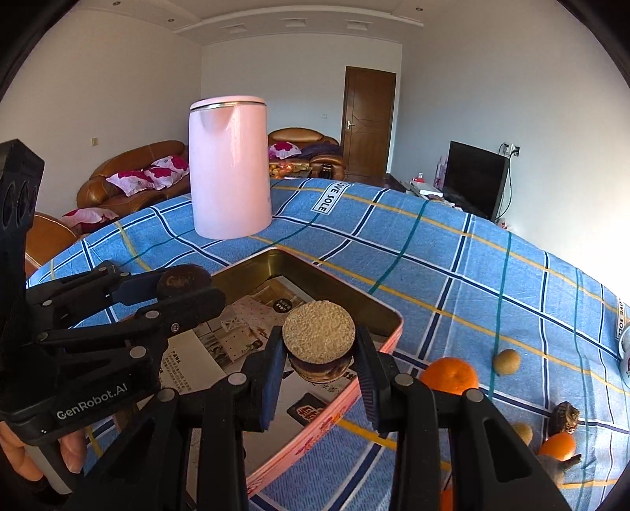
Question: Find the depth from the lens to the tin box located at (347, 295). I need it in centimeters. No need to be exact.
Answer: 20

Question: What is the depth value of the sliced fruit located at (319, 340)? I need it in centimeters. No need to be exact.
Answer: 10

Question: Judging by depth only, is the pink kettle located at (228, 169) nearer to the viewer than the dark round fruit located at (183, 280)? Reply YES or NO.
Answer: NO

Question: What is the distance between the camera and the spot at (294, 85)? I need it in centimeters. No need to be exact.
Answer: 313

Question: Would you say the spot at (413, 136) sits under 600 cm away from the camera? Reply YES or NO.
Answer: YES

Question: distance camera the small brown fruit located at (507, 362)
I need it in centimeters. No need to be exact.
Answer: 16

